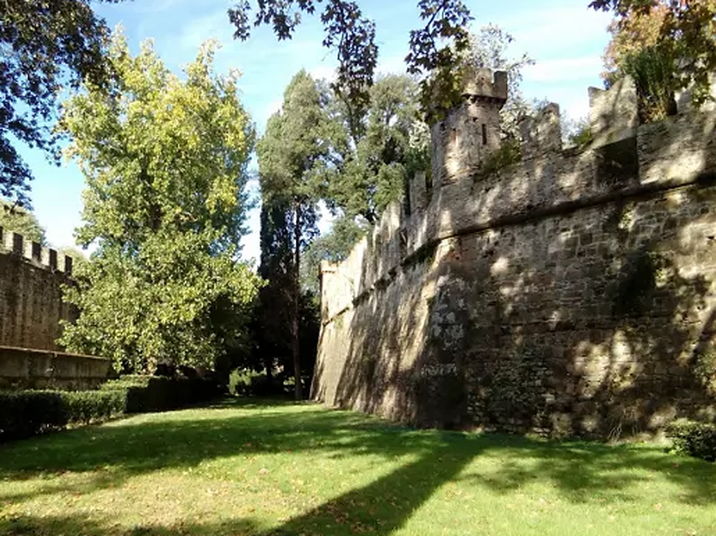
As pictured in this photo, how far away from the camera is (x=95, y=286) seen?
20.3m

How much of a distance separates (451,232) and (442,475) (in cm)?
613

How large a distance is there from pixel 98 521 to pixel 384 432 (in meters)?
6.94

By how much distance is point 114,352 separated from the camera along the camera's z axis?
783 inches

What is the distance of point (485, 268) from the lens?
12452 mm

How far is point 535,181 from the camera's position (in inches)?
467

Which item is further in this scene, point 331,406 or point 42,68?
point 331,406

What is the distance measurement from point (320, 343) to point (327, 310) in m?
1.89

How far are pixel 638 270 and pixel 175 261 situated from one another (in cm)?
1432

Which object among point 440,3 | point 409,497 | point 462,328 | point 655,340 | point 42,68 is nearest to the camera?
point 440,3

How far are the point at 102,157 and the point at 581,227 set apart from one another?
15.8m

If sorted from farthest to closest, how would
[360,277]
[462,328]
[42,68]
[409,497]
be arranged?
[360,277] > [462,328] > [42,68] > [409,497]

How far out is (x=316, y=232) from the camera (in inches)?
1354

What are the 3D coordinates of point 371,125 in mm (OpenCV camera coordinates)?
(575, -6482, 30982)

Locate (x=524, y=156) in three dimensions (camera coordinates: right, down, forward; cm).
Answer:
(282, -192, 1211)

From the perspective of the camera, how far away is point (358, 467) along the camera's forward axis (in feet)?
26.6

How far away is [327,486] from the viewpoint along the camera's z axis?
6.96 meters

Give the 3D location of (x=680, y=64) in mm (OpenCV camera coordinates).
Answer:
(4631, -2961, 10629)

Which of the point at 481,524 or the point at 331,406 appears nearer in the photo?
the point at 481,524

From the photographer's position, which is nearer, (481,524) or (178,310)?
(481,524)

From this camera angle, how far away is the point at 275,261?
31708mm

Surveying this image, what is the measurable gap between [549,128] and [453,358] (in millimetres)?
4290

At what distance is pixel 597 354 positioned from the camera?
11.0m
